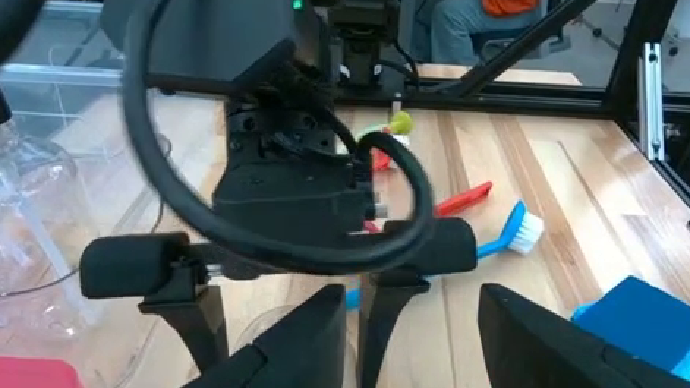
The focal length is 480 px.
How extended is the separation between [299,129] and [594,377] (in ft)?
0.475

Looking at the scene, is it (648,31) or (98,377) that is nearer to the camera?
(98,377)

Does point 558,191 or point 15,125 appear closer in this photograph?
point 15,125

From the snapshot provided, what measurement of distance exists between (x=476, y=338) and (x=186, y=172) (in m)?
0.337

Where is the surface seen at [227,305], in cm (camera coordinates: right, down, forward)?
(-8.8, 8.5, 36.0)

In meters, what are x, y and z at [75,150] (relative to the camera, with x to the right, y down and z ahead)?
(-0.217, -0.035, 0.397)

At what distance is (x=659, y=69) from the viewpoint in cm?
57.2

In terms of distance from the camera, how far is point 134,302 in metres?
0.359

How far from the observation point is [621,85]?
60.8 centimetres

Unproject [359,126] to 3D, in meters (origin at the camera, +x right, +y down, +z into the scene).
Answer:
(0.019, -0.084, 0.606)

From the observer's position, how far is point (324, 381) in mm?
78

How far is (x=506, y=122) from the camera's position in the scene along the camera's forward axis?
62.2cm

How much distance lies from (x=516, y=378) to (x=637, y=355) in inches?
10.89

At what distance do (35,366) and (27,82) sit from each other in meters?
0.213

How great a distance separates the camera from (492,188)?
1.615 feet

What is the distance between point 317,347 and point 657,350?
31.7 cm

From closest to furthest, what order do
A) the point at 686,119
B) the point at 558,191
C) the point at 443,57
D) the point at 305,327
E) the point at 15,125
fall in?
the point at 305,327 → the point at 15,125 → the point at 558,191 → the point at 686,119 → the point at 443,57

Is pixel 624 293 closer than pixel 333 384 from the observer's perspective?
No

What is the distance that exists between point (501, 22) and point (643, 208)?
5.387ft

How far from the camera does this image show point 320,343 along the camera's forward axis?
7.5 cm

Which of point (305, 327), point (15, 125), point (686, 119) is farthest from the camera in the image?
point (686, 119)

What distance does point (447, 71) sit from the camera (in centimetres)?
74.7

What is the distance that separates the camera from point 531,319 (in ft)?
0.266
